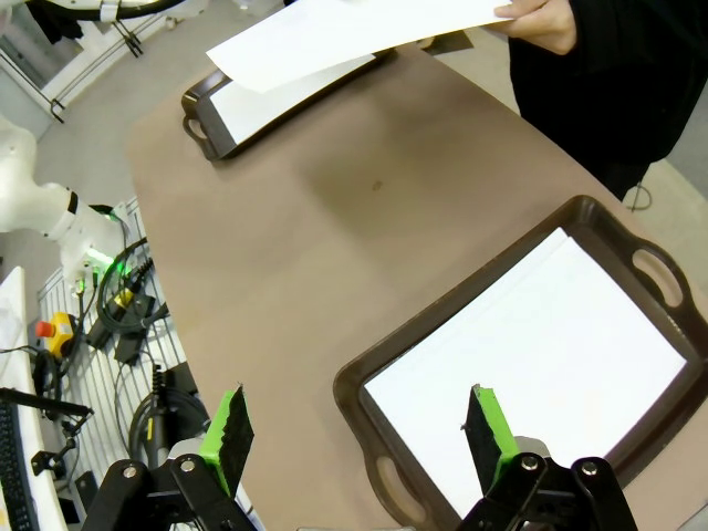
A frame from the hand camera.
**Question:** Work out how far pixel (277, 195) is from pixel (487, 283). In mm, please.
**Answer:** roughly 333 millimeters

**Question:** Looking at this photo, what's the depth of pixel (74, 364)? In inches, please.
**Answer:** Looks like 30.2 inches.

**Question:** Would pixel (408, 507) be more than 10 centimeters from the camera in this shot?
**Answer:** yes

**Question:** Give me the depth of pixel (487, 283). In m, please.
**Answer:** Depth: 0.419 meters.

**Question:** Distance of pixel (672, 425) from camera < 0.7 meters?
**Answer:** yes

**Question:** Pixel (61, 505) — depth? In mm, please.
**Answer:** 619 millimeters.

